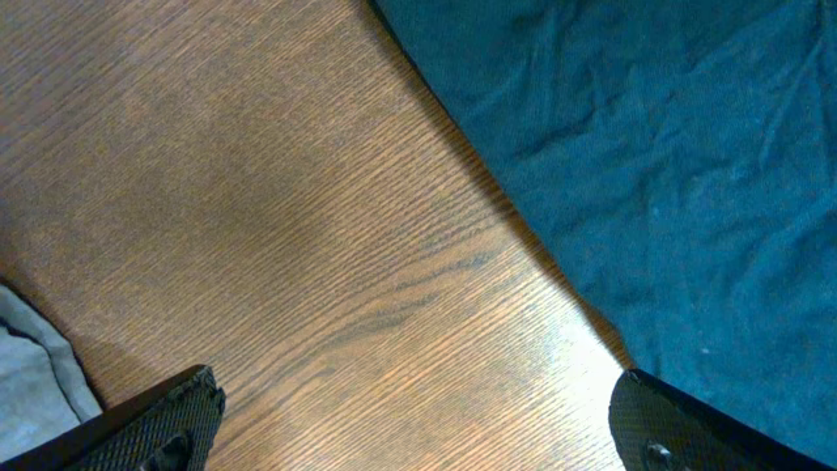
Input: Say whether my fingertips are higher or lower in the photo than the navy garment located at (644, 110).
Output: lower
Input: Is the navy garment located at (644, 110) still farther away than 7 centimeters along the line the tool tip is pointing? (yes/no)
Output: yes
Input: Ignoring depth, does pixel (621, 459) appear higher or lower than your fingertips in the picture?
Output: lower
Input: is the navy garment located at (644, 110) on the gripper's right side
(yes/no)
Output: yes
